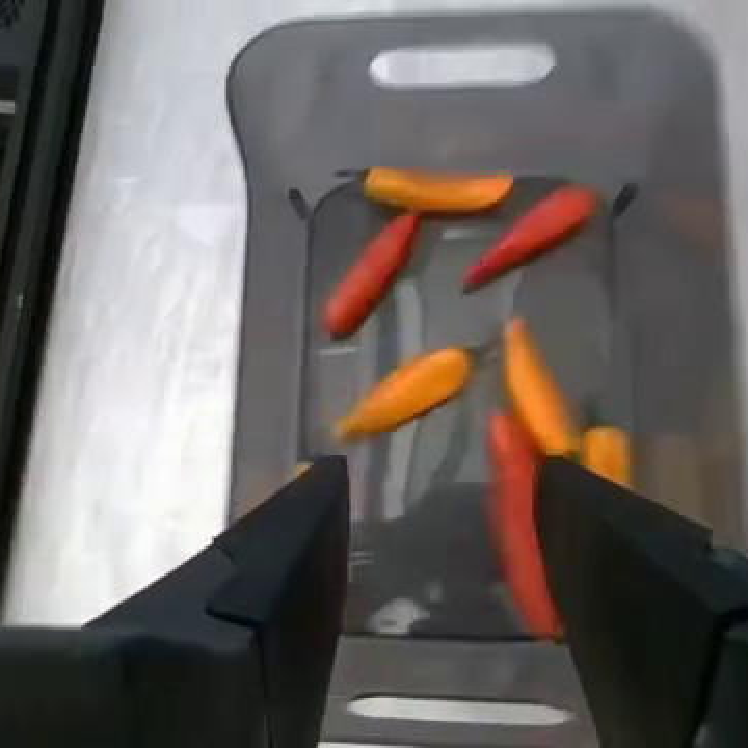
Question: After the yellow-orange pepper at (414, 190) and the red pepper at (568, 206) trade places, the yellow-orange pepper at (414, 190) ends up on which side of where it started in the image, left or right?
Answer: right

Question: Suppose the photo fades out column by column, beginning on the left. Is the red pepper at (568, 206) gone before the middle of the picture?
Answer: no

